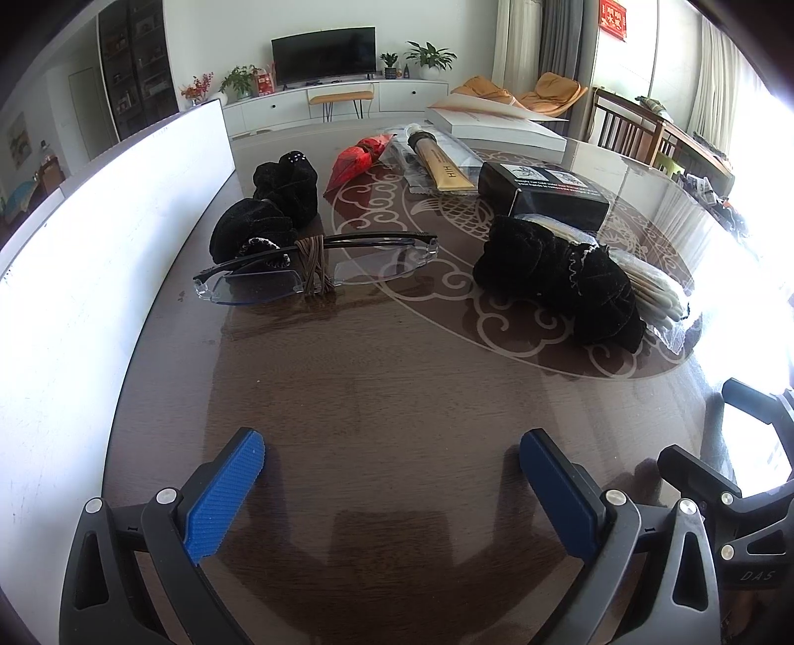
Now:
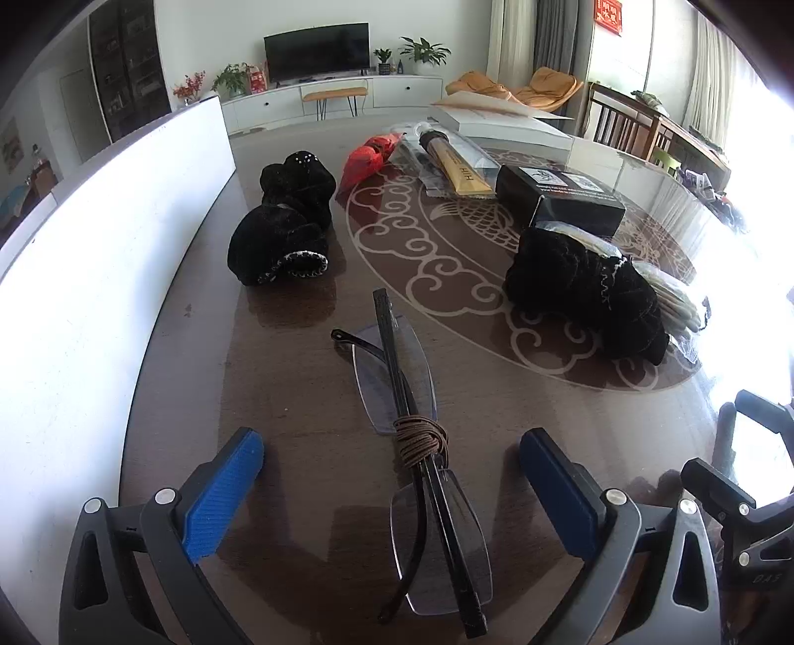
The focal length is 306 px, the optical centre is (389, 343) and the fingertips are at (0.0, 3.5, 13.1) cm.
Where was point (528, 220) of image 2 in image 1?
[506, 213]
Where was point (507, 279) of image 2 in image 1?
[475, 265]
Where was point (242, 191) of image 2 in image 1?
[240, 189]
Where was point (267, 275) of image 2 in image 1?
[237, 259]
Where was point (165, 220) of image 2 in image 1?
[164, 214]
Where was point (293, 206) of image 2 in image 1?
[273, 200]
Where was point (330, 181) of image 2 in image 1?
[311, 178]
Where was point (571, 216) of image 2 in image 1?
[552, 210]
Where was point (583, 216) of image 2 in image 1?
[563, 209]
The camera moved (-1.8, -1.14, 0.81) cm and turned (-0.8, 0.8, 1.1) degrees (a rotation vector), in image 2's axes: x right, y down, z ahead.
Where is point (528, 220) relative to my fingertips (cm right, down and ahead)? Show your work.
Match in image 1: (506, 213)
Lens distortion: too large to triangulate
Depth by eye ≈ 19.2 cm
Right of the camera ≈ 10.0 cm
Down from the camera ≈ -8.9 cm
Offset = (right, down, depth) - fingertips = (10.0, -8.9, 19.2) - (0.0, 3.5, 13.1) = (10.0, -12.4, 6.1) cm
Between the fingers? no
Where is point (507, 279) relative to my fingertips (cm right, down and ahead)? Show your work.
Match in image 1: (475, 265)
Lens distortion: too large to triangulate
Depth by eye ≈ 15.0 cm
Right of the camera ≈ 6.2 cm
Down from the camera ≈ -3.4 cm
Offset = (right, down, depth) - fingertips = (6.2, -3.4, 15.0) - (0.0, 3.5, 13.1) = (6.2, -6.9, 1.9) cm
Between the fingers? no
